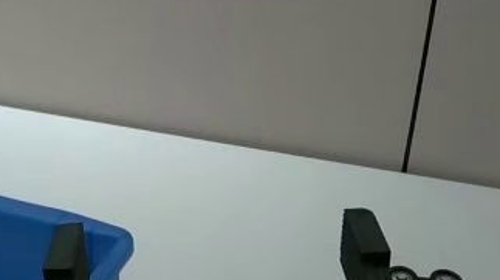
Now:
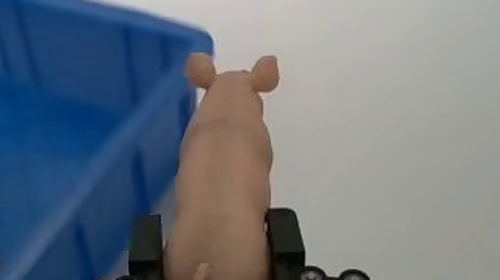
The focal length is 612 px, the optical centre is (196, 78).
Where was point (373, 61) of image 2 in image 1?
[273, 244]
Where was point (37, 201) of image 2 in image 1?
out of view
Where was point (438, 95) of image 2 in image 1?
[328, 274]
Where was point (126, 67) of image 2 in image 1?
hidden
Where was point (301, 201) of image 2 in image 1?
out of view
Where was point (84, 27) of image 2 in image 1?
[18, 226]
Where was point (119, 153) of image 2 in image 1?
out of view
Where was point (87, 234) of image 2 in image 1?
out of view
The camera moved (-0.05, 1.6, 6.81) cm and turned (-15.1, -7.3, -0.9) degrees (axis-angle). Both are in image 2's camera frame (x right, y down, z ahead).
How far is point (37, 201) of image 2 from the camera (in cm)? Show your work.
Match in image 1: out of view, so can't triangulate
Estimated depth ≈ 32.0 cm
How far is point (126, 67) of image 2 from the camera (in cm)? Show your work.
Match in image 1: hidden, so can't triangulate
Estimated depth ≈ 34.8 cm
